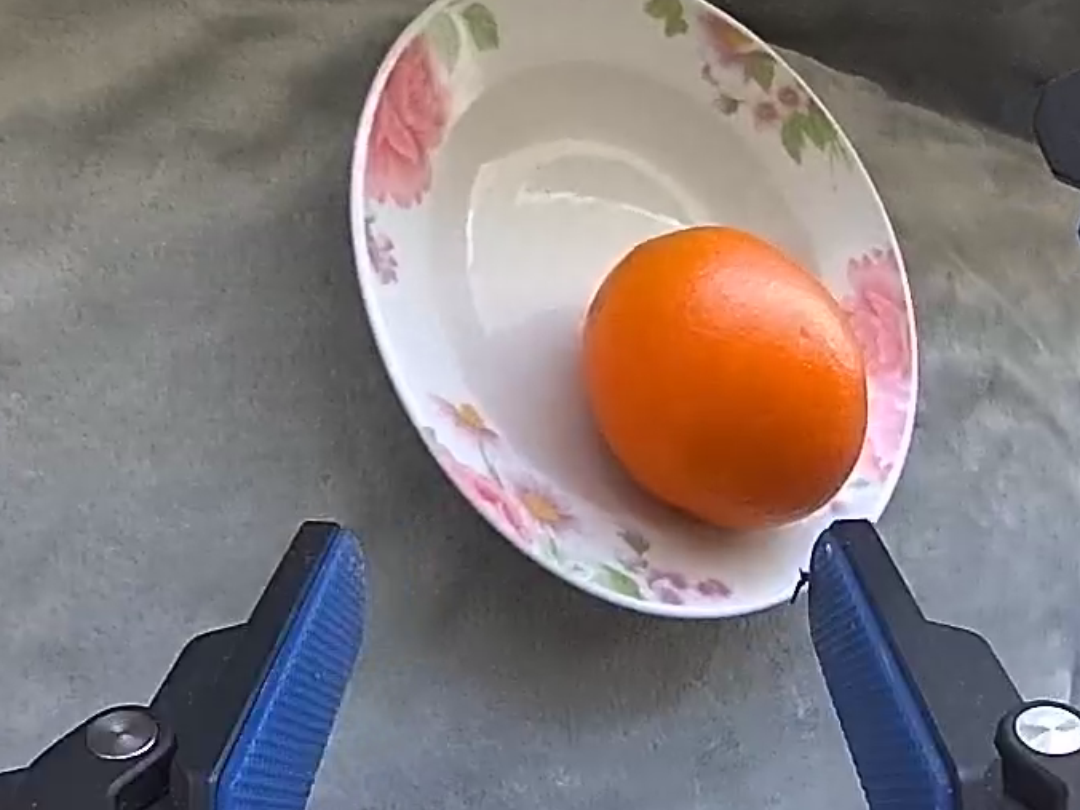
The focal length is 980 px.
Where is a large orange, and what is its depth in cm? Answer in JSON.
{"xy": [726, 374], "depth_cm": 20.4}
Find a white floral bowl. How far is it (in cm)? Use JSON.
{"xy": [451, 122], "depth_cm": 23.8}
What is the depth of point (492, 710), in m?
0.208
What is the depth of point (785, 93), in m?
0.298
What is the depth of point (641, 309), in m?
0.209
